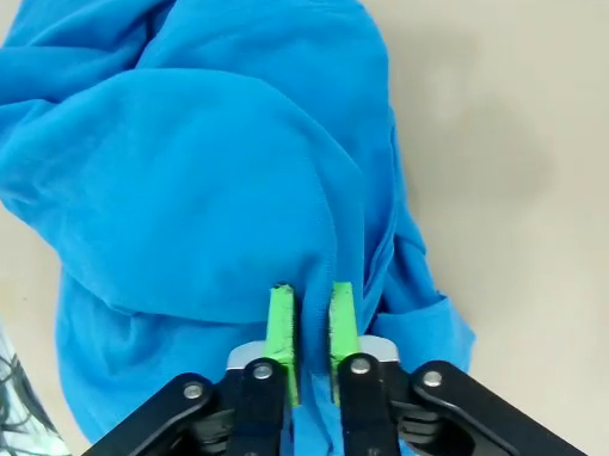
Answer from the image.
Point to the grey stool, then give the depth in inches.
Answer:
I don't see any grey stool in this image.
